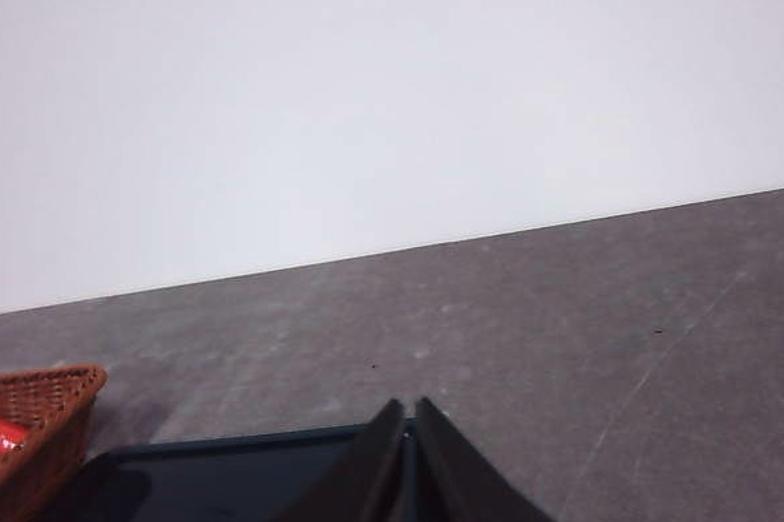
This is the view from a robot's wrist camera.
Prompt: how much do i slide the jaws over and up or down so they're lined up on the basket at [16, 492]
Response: left: 23.5 cm, down: 18.2 cm

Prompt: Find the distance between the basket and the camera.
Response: roughly 36.0 cm

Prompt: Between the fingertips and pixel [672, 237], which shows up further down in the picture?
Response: the fingertips

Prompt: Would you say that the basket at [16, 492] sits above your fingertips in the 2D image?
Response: no

